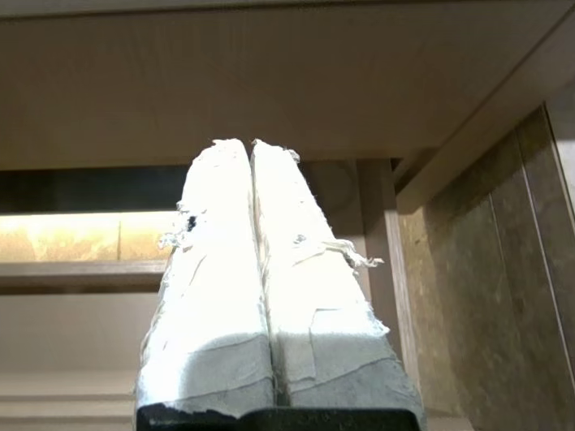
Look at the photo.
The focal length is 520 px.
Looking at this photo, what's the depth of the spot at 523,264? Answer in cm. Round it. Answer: 61
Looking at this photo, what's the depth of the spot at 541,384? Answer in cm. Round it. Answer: 59
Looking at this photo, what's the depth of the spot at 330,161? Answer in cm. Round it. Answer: 83
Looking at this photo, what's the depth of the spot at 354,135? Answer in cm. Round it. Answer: 56
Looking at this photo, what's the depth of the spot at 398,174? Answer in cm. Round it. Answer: 73
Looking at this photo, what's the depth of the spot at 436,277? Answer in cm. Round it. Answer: 84
